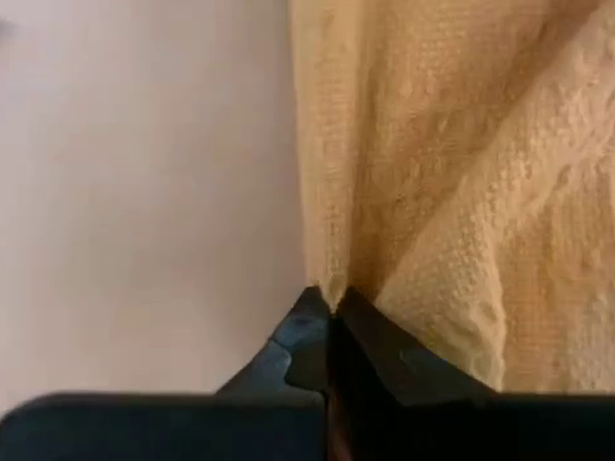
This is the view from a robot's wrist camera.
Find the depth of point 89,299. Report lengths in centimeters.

Close to 11.0 centimeters.

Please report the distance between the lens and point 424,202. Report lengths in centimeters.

10.9 centimeters from the camera.

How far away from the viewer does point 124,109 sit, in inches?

Somewhere near 4.0 inches.

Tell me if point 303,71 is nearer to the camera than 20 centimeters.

yes

